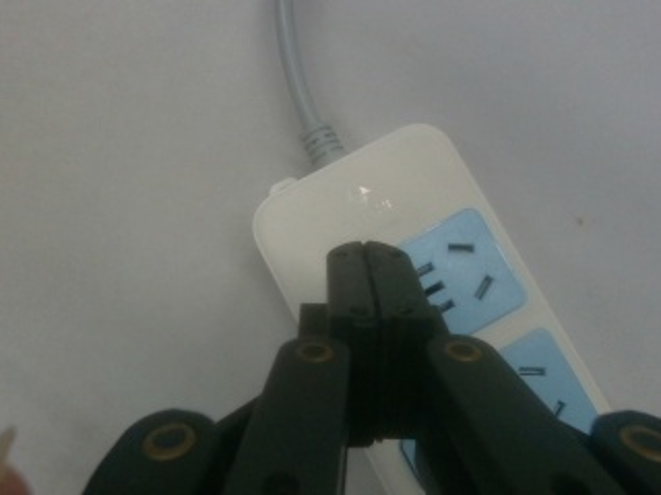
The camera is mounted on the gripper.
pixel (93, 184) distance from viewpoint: 17.0 cm
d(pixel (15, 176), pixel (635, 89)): 24.5 cm
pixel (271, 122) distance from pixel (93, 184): 7.2 cm
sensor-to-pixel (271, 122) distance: 17.4 cm
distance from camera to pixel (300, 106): 15.7 cm
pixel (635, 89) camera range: 17.8 cm
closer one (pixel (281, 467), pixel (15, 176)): pixel (281, 467)
